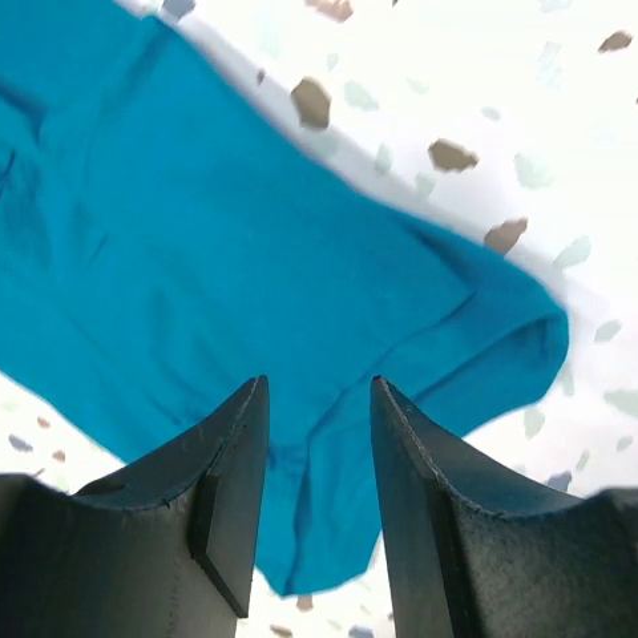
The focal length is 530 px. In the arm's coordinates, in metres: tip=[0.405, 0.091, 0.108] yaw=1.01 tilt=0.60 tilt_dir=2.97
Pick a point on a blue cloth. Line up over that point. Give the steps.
Blue cloth: pixel (104, 222)
Where the gripper would land: (371, 303)
Gap right in the image ≈ -0.128 m
Gap up in the image ≈ 0.032 m
Image right, in the arm's axes = (cos(yaw), sin(yaw)) = (cos(1.01), sin(1.01)) = (0.532, 0.847)
Image up, in the arm's axes = (-sin(yaw), cos(yaw)) = (-0.847, 0.532)
Move = gap right × image right + gap up × image up = -0.128 × (0.532, 0.847) + 0.032 × (-0.847, 0.532) = (-0.095, -0.091) m
New position = tip + move = (0.405, 0.091) + (-0.095, -0.091) = (0.310, 0.000) m
Length of the move = √((-0.095)² + (-0.091)²) = 0.132 m
Lined up before the move (within 0.02 m)? 0.132 ≥ 0.02, so no
